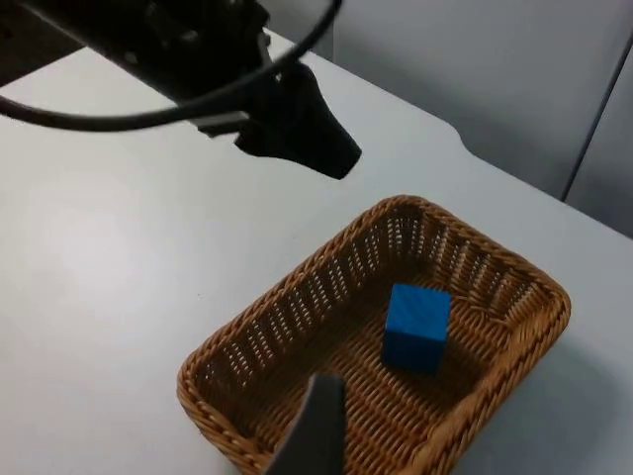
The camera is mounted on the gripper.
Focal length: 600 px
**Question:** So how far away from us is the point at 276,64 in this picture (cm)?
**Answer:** The depth is 27.4 cm.

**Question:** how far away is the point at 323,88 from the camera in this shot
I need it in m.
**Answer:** Roughly 0.808 m.

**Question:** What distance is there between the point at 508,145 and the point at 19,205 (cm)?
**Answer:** That's roughly 57.3 cm.

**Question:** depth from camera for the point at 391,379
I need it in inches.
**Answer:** It's roughly 20.3 in from the lens.

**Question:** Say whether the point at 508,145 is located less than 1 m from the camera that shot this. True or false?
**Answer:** True.

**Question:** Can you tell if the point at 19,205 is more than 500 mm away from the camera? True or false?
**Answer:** True.

